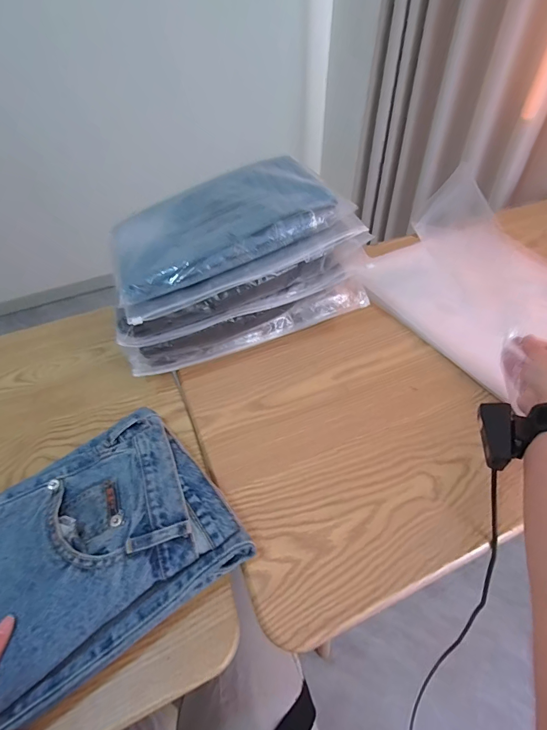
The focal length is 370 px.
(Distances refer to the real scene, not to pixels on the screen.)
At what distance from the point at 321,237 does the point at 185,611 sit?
1.547 feet

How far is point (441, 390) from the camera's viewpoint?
528mm

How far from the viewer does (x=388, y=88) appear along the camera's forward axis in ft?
4.235

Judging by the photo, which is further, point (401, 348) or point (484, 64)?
point (484, 64)

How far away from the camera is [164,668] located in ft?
1.094

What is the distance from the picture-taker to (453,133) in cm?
118.8

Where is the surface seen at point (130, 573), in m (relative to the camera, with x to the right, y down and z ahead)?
(-0.128, 0.187, 0.329)

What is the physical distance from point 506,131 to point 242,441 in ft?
3.780

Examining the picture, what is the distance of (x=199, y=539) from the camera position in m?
0.357

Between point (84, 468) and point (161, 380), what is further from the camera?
point (161, 380)

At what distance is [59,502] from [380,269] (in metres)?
0.639

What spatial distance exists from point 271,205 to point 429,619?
1.056m

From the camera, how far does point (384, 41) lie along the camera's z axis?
4.048 ft

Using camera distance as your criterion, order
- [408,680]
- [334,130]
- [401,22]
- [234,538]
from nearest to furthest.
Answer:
[234,538] < [408,680] < [401,22] < [334,130]

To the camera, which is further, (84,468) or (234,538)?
(84,468)

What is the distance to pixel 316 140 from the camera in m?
2.027

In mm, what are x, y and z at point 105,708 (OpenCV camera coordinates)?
(-145, 296, 316)

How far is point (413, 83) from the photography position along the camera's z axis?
4.004 feet

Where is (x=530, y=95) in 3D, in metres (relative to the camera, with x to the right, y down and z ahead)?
(0.664, -0.693, 0.944)

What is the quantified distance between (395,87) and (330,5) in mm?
768

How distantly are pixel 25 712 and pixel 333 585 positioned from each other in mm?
273

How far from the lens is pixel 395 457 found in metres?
0.459

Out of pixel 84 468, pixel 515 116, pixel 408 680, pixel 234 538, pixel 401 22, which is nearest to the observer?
pixel 234 538
